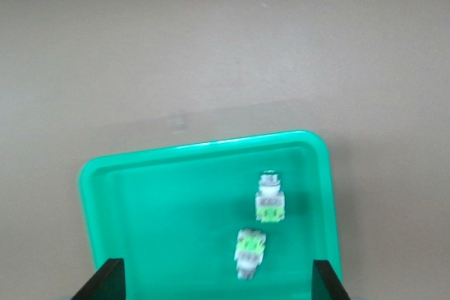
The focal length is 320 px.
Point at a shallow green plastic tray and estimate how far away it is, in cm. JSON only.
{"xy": [167, 209], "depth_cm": 46.0}
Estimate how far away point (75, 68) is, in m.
0.439
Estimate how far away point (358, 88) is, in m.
0.419
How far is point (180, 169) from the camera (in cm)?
45.1
